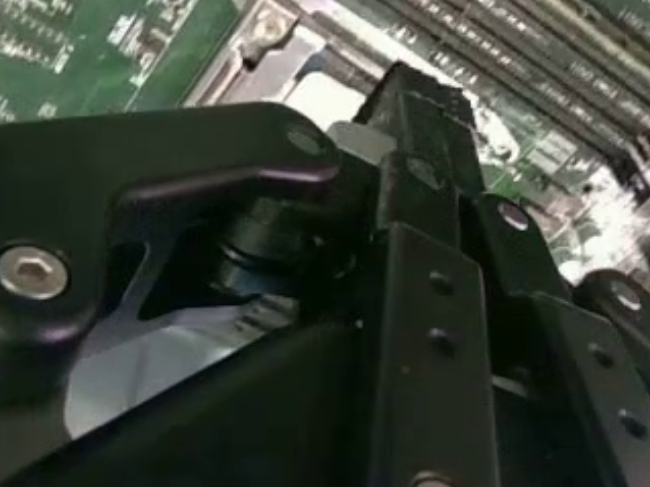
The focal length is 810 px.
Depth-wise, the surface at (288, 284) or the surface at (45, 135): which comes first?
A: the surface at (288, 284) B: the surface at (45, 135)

B

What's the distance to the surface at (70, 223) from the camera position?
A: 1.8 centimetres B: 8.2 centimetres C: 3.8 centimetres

B

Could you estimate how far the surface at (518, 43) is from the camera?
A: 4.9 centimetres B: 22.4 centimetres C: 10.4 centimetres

B

